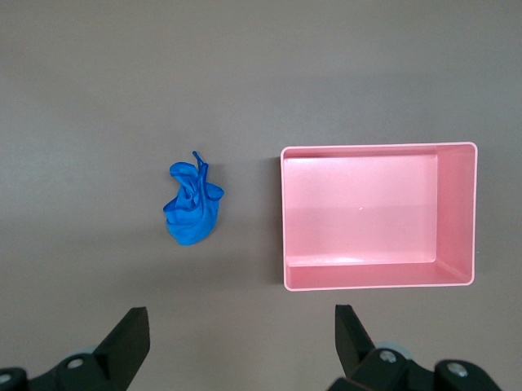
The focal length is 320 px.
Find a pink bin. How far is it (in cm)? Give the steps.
Pixel: (375, 275)
Opposite edges: (282, 219), (475, 214)
Span in pixels = √((475 - 282)² + (219 - 214)²) = 193 px
Physical span ≈ 33.2 cm
Depth = focal length × physical span / span in pixels = 320 × 33.2 / 193 = 55.0 cm
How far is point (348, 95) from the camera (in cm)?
59.7
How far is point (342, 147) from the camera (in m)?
0.522
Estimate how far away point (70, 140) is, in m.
0.606
